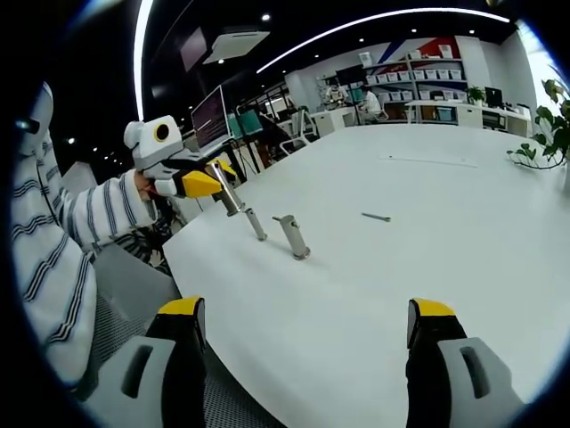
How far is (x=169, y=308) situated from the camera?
3.16 inches

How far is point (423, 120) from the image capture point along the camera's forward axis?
3.571m

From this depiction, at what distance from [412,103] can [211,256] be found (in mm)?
3211

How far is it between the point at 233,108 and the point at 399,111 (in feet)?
14.705

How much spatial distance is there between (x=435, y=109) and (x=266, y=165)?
4.391 metres

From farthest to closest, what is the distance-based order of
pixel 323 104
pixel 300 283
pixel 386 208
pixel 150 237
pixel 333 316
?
1. pixel 323 104
2. pixel 150 237
3. pixel 386 208
4. pixel 300 283
5. pixel 333 316

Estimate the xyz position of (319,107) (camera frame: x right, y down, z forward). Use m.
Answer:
(0.688, -3.362, 5.020)

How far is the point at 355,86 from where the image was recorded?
10.898 feet

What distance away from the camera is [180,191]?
187 millimetres

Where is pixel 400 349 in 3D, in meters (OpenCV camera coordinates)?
(0.093, 0.117, 0.120)

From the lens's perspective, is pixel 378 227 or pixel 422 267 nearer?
pixel 422 267

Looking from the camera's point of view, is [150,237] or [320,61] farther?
[320,61]

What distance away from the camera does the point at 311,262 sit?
0.835ft

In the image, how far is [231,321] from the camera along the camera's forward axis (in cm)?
20.6

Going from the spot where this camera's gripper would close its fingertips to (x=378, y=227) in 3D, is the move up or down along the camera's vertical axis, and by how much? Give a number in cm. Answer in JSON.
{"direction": "up", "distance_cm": 4.7}

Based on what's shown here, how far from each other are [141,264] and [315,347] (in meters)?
0.360

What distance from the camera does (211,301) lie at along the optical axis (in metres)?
0.243

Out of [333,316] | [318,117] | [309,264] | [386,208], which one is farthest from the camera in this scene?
[318,117]

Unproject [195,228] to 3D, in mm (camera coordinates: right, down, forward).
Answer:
(-295, 31, 495)

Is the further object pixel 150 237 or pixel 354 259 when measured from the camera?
pixel 150 237

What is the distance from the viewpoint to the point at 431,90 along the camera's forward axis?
2.946 m

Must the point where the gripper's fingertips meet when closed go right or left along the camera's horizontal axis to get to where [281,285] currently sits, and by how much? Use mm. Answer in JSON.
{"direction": "left", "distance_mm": 23}

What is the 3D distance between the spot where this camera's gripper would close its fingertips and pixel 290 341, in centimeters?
7.7

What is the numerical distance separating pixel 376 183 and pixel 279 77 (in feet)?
21.290

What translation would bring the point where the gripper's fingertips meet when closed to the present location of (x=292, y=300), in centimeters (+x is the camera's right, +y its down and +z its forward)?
(-0.9, 3.6, 8.6)

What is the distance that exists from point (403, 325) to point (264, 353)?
5.62 inches

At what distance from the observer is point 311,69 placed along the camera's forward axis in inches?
182.00
